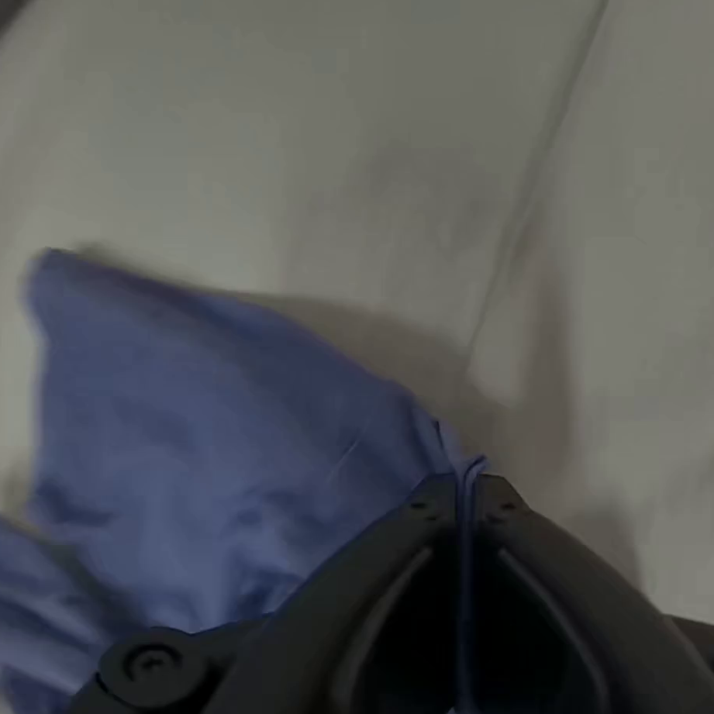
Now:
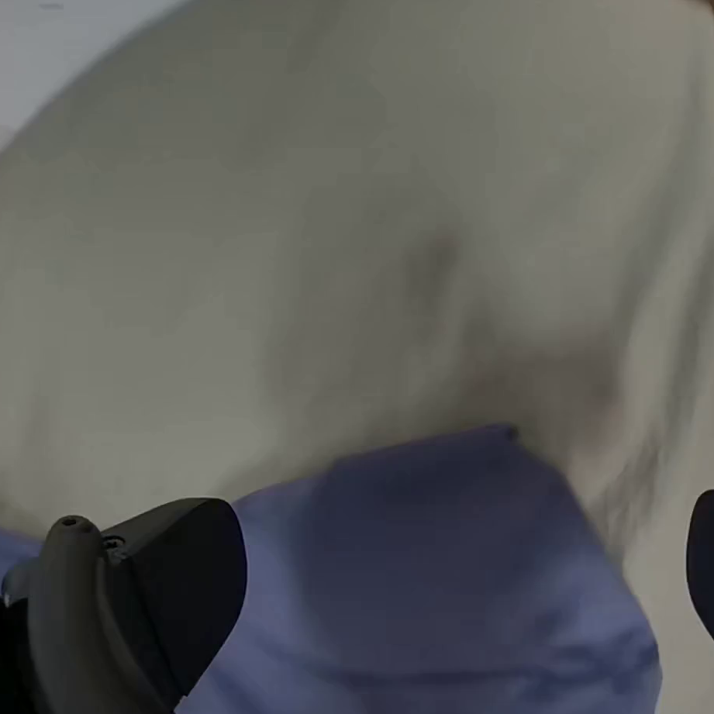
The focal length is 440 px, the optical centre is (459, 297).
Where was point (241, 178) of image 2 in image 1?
[645, 3]
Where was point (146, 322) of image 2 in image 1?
[504, 104]
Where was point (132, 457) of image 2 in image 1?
[473, 298]
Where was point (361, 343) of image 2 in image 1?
out of view
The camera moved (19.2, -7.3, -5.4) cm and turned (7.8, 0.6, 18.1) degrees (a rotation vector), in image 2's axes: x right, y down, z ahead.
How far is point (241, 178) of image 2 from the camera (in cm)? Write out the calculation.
In image 1: (645, 3)
Lens distortion: too large to triangulate
Estimated depth ≈ 26.3 cm
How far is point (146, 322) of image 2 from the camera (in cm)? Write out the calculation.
In image 1: (504, 104)
Lens distortion: too large to triangulate
Estimated depth ≈ 23.2 cm
